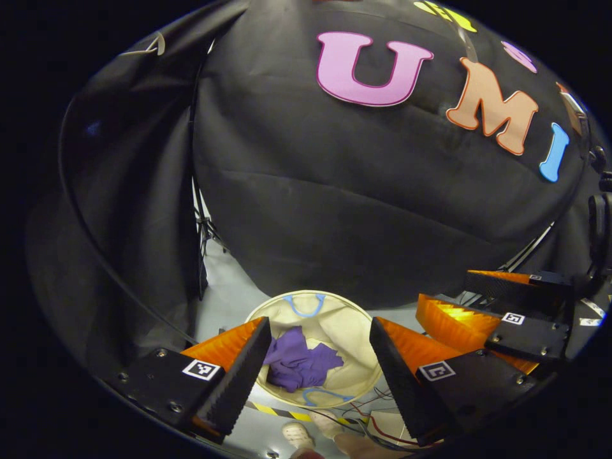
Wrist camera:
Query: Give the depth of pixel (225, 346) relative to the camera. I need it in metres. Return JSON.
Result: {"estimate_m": 0.100}
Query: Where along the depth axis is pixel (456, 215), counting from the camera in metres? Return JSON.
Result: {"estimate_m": 0.492}
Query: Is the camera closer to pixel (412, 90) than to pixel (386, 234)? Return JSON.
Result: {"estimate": true}
